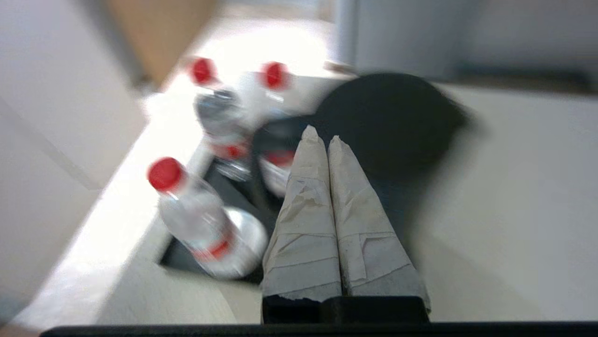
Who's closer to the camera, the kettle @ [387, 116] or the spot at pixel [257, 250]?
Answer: the kettle @ [387, 116]
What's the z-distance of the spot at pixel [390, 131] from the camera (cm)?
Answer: approx. 24.6 centimetres
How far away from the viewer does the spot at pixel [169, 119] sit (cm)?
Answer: approx. 184.4 centimetres
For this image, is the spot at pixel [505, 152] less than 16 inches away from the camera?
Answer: no
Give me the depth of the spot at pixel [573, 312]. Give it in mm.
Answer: approx. 356 millimetres
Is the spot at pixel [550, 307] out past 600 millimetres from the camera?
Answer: no
